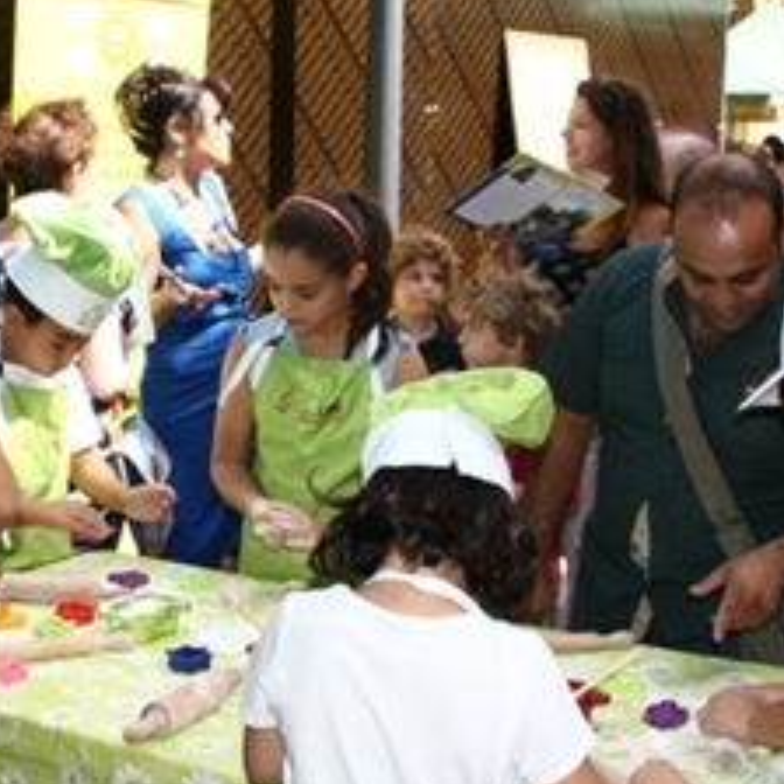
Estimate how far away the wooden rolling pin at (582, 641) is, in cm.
299.7
